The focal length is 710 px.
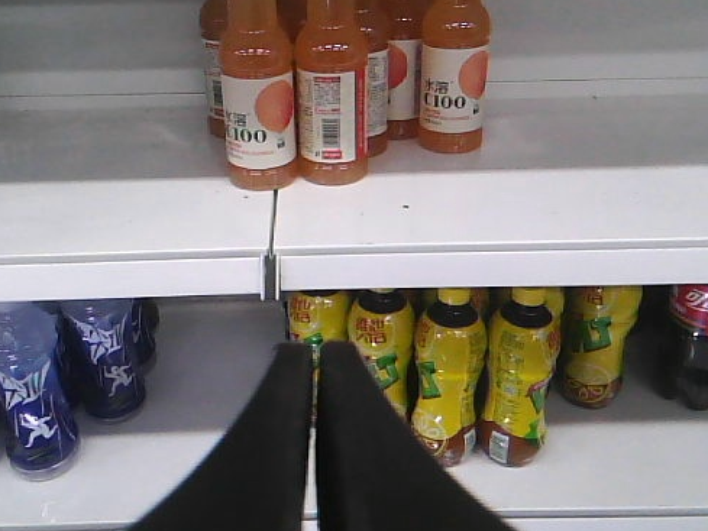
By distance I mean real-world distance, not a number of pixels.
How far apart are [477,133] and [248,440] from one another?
65.3cm

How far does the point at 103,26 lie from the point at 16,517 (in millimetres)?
521

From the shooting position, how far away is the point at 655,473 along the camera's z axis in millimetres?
756

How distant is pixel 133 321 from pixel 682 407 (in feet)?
2.022

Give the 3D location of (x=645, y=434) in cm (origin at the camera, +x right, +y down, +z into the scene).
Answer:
(30.8, 17.9, 79.9)

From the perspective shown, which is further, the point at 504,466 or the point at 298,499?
the point at 504,466

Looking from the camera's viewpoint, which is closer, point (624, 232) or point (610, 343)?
point (624, 232)

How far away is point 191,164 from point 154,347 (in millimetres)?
310

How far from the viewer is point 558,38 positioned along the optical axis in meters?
0.818

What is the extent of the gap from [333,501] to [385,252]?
1.519 ft

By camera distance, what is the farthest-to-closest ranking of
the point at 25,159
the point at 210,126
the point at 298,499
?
the point at 210,126 > the point at 25,159 > the point at 298,499

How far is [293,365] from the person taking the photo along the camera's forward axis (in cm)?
10.7

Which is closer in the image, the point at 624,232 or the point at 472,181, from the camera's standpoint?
the point at 624,232

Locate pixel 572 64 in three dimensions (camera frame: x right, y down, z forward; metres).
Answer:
(0.252, -0.234, 0.833)

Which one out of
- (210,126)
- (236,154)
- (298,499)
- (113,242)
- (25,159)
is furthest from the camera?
(210,126)

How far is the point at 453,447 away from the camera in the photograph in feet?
2.426

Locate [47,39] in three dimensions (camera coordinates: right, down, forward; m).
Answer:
(-0.349, -0.257, 0.785)

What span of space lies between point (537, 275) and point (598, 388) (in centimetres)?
30.5

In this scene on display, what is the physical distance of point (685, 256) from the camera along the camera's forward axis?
55.9cm

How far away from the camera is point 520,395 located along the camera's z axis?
70.5 centimetres

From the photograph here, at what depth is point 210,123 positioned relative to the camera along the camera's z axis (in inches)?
29.31

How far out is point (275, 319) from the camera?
37.98 inches

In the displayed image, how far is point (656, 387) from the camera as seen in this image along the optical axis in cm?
85.3
